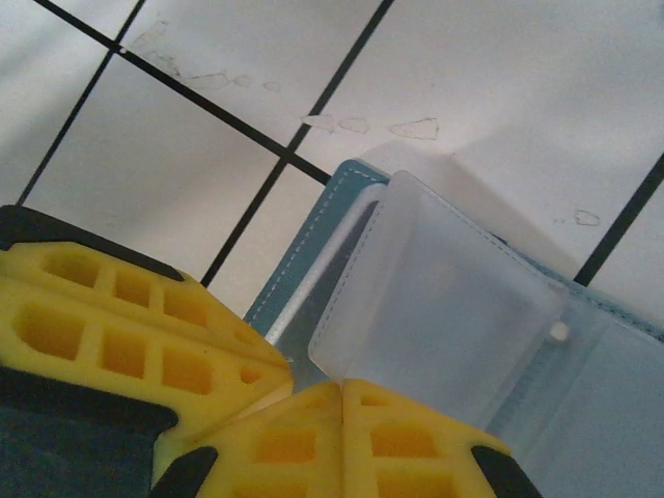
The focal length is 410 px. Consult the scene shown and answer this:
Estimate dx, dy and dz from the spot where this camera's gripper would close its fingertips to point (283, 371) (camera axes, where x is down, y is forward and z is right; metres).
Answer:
(-0.007, 0.002, -0.013)

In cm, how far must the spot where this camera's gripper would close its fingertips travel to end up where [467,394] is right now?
4.4

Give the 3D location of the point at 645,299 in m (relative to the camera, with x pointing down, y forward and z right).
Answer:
(0.012, 0.109, 0.084)

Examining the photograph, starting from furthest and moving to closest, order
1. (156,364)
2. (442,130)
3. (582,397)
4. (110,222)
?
(110,222) > (442,130) > (582,397) > (156,364)

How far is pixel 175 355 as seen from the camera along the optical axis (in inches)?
3.10

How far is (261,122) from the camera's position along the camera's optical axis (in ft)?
0.490

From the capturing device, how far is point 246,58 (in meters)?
0.155

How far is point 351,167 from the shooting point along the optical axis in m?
0.137

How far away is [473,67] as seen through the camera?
129mm

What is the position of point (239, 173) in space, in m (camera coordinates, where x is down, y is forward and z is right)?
(-0.029, 0.150, -0.034)

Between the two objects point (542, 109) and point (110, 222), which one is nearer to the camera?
point (542, 109)

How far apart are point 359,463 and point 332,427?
1.1cm

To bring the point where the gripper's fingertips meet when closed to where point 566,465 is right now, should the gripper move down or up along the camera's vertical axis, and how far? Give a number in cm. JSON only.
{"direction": "down", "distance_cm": 2.2}

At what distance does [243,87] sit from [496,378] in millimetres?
132

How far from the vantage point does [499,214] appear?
0.401 feet

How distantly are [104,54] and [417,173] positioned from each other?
0.483 ft

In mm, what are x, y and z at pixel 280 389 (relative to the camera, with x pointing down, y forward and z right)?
(30, 90, -11)

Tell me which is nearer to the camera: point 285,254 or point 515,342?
point 515,342

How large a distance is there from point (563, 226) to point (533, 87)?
4.3 cm

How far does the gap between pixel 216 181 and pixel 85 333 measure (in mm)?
93

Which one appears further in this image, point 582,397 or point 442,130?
point 442,130

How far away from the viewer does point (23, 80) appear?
18.8 centimetres

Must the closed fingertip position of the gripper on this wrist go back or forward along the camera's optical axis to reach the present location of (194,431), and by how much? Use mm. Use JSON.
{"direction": "back", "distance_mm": 27}

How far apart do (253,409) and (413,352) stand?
56mm

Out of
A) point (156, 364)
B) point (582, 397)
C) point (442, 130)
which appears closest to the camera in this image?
point (156, 364)

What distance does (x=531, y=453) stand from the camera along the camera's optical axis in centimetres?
11.1

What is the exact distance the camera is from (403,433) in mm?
70
